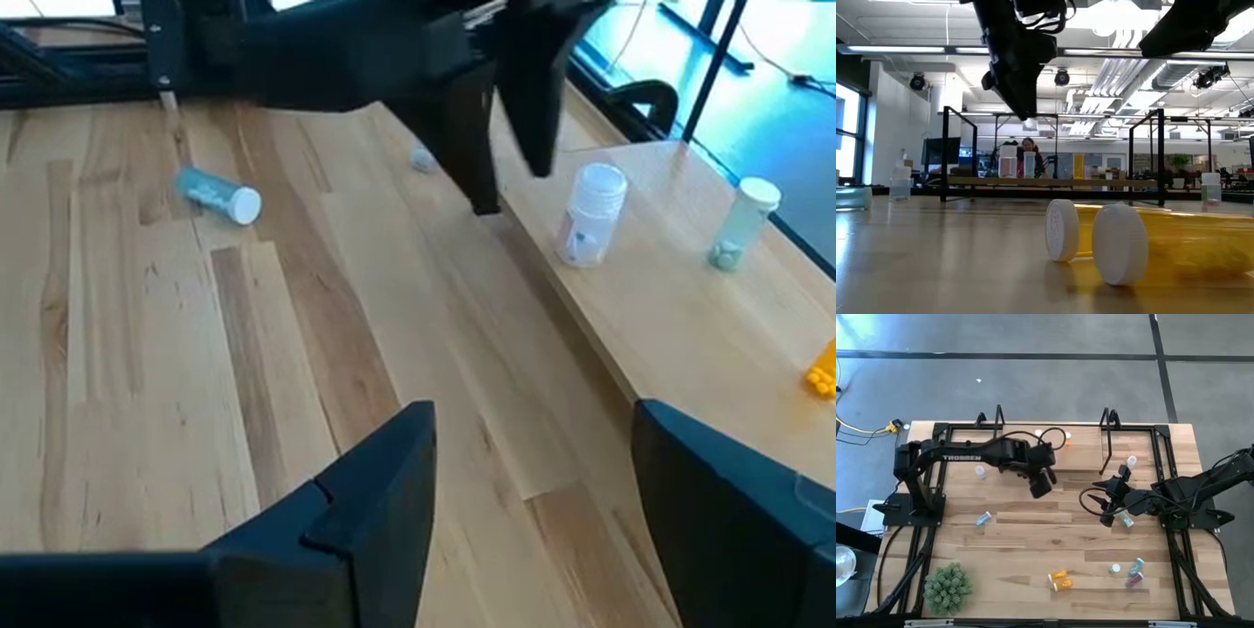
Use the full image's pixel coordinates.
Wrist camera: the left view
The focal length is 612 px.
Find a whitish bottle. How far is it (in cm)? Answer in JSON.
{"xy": [590, 218], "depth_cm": 38.1}
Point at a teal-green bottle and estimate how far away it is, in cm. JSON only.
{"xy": [740, 224], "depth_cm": 40.3}
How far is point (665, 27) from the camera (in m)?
3.29
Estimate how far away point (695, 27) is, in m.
3.33
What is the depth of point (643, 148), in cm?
52.8
